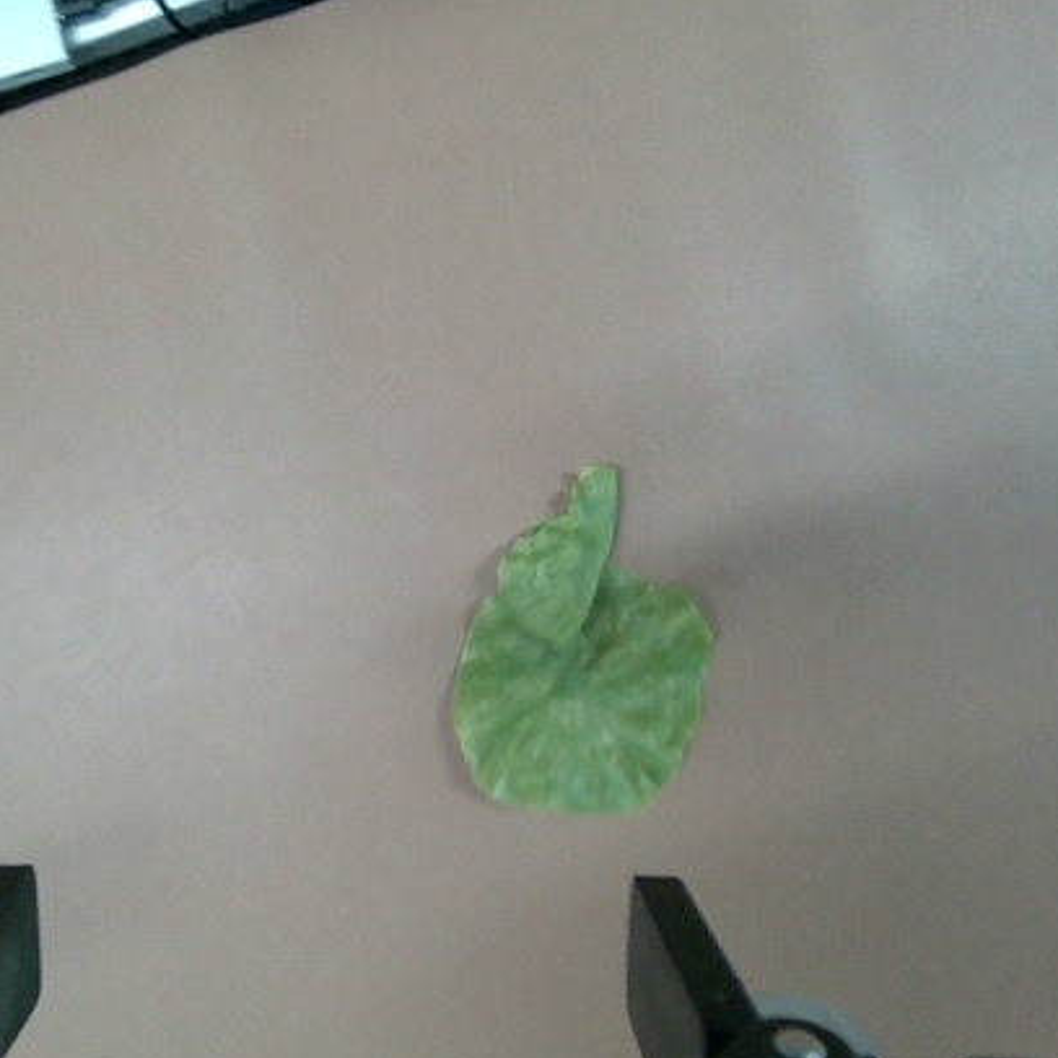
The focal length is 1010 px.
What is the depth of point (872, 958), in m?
0.433
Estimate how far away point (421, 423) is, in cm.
43.9
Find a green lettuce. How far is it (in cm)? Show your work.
Pixel: (582, 691)
Edge pixels: (552, 810), (622, 496)
Size in the image = sqrt((622 - 552)**2 + (810 - 496)**2) = 322 px
Real size ~ 13.9 cm
Depth = focal length * real size / size in the image = 1010 * 13.9 / 322 = 43.6 cm
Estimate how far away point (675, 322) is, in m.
0.434
